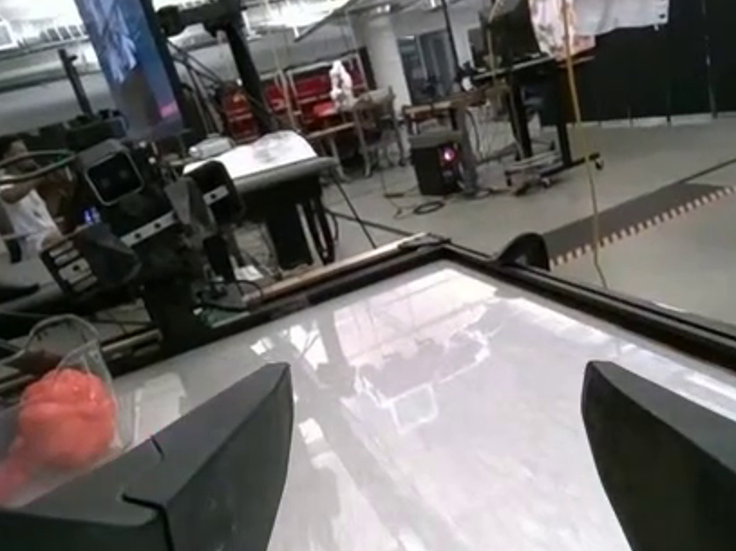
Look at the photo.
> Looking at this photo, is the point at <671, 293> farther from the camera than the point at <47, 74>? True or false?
false
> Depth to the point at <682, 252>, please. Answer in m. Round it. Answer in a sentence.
The point at <682, 252> has a depth from the camera of 2.9 meters.
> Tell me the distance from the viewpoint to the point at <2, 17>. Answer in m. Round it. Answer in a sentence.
Looking through the camera, the point at <2, 17> is about 5.0 meters away.
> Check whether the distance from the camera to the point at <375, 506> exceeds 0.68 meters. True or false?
false
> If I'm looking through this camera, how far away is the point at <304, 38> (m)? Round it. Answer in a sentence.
The distance from the camera to the point at <304, 38> is 5.6 meters.
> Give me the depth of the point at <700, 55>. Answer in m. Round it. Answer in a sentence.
The range from the camera to the point at <700, 55> is 5.4 meters.
